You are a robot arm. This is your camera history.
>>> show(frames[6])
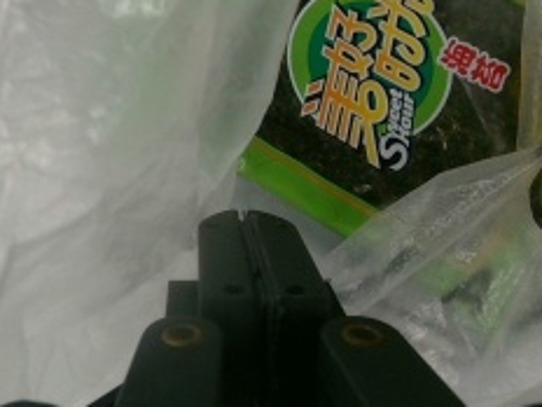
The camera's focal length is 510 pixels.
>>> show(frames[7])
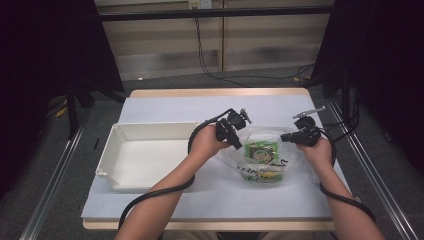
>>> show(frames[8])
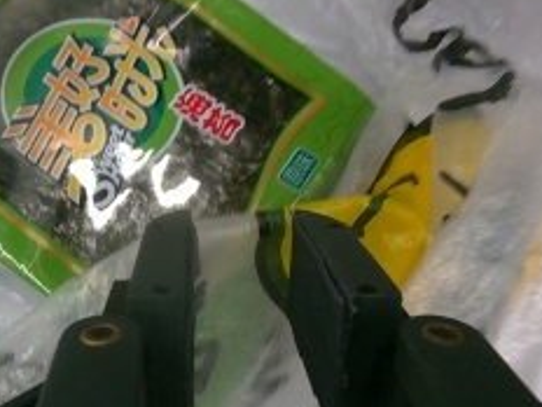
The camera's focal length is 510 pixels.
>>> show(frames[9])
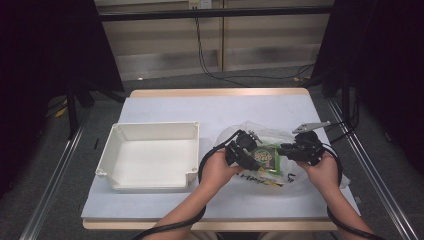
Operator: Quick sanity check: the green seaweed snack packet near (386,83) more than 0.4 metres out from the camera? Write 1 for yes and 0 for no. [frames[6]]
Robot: 0
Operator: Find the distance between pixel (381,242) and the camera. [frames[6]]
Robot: 0.150 metres.
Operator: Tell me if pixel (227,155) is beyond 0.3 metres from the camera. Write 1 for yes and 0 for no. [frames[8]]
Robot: 0
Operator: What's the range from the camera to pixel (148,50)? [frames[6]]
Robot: 0.148 metres.
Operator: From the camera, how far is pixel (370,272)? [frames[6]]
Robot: 0.149 metres.
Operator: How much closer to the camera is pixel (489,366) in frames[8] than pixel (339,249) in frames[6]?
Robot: 0.080 metres.
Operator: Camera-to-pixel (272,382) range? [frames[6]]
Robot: 0.078 metres.
